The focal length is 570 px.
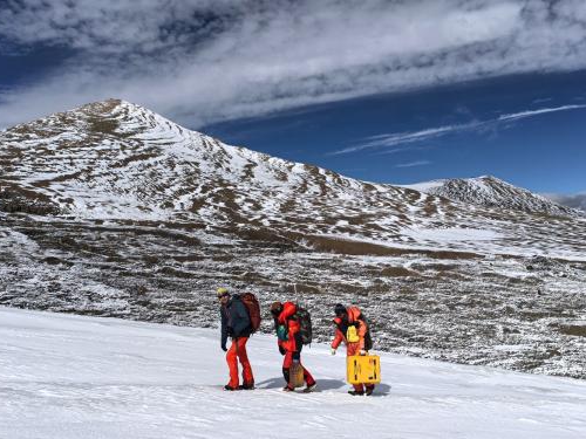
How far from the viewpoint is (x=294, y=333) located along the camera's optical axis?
15853 mm

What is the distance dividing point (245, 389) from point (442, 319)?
2698 cm

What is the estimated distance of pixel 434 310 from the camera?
43170 mm

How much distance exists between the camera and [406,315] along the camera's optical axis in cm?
4065

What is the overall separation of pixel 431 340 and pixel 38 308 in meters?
25.2

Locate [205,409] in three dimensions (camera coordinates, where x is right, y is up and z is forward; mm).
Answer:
(-1861, -4051, 12134)

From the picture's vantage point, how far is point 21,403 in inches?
427

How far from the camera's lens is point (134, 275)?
181ft

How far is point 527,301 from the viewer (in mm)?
47800

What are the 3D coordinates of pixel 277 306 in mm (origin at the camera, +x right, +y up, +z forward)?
(-436, -2399, 15697)

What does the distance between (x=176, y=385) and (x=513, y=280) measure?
52.9 metres

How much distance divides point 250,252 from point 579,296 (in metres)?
40.6

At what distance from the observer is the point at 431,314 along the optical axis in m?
41.6

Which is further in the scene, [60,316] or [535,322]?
[535,322]

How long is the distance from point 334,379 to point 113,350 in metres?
8.06

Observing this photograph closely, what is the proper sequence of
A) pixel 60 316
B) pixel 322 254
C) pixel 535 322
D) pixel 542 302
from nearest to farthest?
1. pixel 60 316
2. pixel 535 322
3. pixel 542 302
4. pixel 322 254

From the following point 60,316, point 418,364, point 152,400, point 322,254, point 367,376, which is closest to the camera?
point 152,400

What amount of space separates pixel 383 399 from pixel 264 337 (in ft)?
54.7

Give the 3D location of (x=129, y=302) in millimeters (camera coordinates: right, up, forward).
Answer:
(-12016, -6122, 41924)

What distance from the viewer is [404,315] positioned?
40.6 metres

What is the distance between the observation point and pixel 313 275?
6044cm

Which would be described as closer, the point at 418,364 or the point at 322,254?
the point at 418,364

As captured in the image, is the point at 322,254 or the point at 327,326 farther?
the point at 322,254
